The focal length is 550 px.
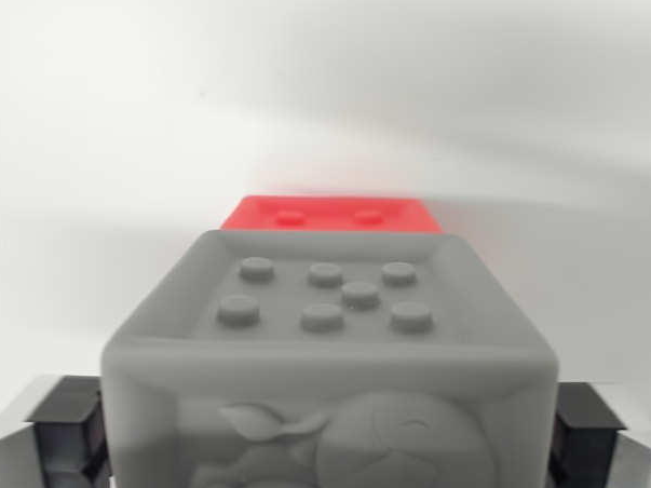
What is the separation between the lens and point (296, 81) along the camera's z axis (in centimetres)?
16.1

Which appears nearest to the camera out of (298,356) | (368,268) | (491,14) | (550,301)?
(298,356)

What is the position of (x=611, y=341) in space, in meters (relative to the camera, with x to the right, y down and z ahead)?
(0.095, 0.033, 0.181)

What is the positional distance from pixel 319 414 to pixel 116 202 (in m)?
0.127

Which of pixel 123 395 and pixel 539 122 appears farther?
pixel 539 122

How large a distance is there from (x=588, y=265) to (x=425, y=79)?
79mm

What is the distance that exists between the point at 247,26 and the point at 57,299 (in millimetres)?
107

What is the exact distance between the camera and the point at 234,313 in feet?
0.254

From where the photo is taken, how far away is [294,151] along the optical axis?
0.549 feet

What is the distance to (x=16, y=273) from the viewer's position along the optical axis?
0.181m

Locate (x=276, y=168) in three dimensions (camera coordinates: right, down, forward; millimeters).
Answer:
(-15, -23, 169)

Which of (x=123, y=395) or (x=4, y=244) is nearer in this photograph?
(x=123, y=395)

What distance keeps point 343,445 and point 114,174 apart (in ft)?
0.426

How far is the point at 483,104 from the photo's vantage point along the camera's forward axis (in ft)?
0.529

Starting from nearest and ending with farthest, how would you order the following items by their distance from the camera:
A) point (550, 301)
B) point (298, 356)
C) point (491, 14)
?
1. point (298, 356)
2. point (491, 14)
3. point (550, 301)

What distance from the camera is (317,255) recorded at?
10.5cm

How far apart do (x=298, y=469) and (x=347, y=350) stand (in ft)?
0.059

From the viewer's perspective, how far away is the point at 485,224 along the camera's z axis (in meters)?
0.172

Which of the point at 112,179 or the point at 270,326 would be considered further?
the point at 112,179

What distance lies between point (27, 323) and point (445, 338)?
0.528 feet

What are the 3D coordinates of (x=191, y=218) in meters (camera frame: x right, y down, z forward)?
(-0.042, -0.008, 0.174)

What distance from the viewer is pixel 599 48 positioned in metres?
0.156

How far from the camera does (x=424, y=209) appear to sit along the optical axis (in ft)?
0.541
